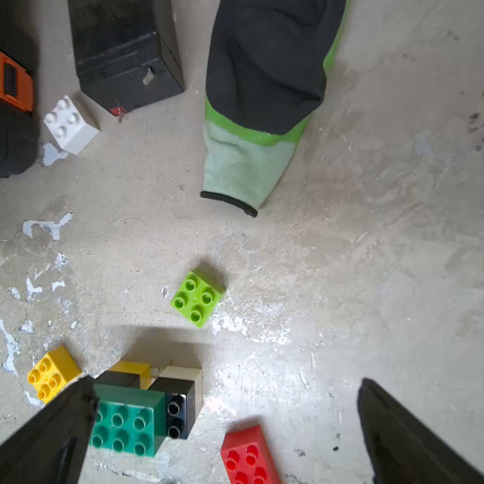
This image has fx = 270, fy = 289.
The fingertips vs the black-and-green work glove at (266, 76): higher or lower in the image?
Lower.
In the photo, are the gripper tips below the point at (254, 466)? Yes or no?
No.
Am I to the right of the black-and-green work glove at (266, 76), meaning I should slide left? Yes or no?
No.
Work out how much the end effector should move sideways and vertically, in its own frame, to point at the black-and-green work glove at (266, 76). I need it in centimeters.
3.2 to the right, then 9.9 up
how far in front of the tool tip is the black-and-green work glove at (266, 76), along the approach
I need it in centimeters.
16.9
